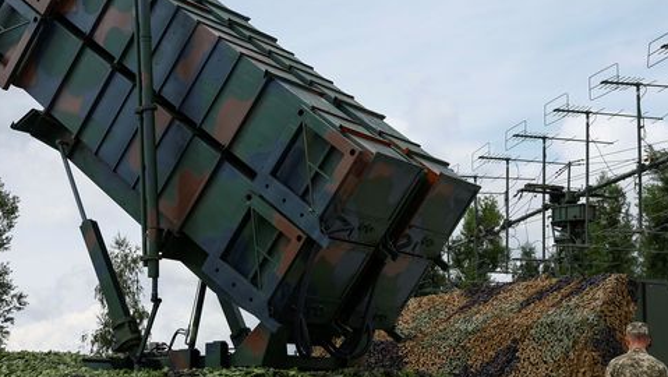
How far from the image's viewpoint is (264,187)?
389 inches

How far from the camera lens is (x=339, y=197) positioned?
31.6 feet

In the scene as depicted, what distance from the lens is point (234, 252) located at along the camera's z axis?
399 inches

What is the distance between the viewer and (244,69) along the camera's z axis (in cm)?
1014

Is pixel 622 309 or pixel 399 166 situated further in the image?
pixel 622 309

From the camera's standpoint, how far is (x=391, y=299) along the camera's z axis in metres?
11.1

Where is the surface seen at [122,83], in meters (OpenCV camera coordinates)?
(-1.90, -0.95, 10.86)

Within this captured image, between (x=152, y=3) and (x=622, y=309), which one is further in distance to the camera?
(x=622, y=309)

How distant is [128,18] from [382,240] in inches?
119

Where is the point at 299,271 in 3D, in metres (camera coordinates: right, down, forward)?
(-0.29, 0.68, 9.85)

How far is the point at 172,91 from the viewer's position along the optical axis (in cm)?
1051

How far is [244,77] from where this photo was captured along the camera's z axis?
10.1m

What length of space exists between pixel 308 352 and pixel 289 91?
227 cm

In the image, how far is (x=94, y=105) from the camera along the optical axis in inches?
435

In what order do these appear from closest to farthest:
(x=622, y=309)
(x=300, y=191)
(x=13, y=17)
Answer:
(x=300, y=191) → (x=13, y=17) → (x=622, y=309)

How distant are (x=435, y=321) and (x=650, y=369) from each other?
11002 millimetres

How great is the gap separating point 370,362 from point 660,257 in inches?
1172

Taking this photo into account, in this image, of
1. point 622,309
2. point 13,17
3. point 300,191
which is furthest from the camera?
point 622,309

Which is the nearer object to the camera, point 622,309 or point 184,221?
point 184,221

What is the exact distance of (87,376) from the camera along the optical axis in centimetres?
974

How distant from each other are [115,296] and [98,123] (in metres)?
1.60

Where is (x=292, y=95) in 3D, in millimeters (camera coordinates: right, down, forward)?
(-342, -760, 9841)

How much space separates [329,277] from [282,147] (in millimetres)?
1264
